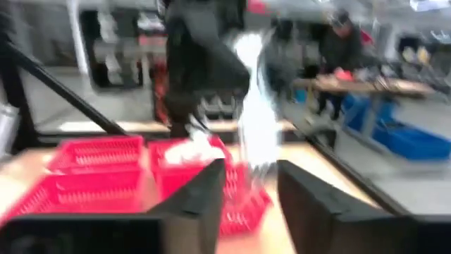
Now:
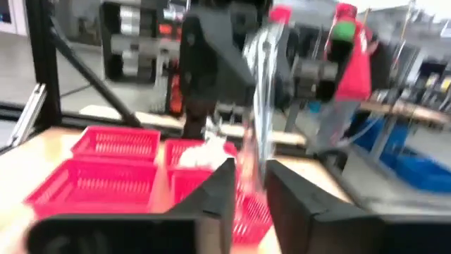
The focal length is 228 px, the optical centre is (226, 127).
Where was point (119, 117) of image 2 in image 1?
[101, 129]
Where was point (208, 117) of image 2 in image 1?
[191, 115]
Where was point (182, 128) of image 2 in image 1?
[168, 130]
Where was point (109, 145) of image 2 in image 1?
[90, 157]
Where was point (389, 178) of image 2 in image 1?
[383, 154]
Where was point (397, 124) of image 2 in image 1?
[383, 100]
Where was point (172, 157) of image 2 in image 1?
[157, 158]
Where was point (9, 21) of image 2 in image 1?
out of view
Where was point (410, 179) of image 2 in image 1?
[403, 151]
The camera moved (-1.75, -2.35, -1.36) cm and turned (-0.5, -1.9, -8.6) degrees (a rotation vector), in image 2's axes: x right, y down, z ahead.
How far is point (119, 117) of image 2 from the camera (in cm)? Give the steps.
In image 1: (101, 129)
Lens distortion: small
Without the rotation = (101, 129) rotated by (0.5, 1.9, 8.6) degrees = (112, 109)
Parallax in y = 109 − 117 = -8 px, too small to triangulate
Estimated depth ≈ 66.2 cm
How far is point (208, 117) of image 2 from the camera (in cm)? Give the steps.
In image 1: (191, 115)
Lens distortion: small
Without the rotation = (191, 115) rotated by (0.5, 1.9, 8.6) degrees = (201, 109)
Parallax in y = 109 − 117 = -8 px, too small to triangulate
Estimated depth ≈ 64.2 cm
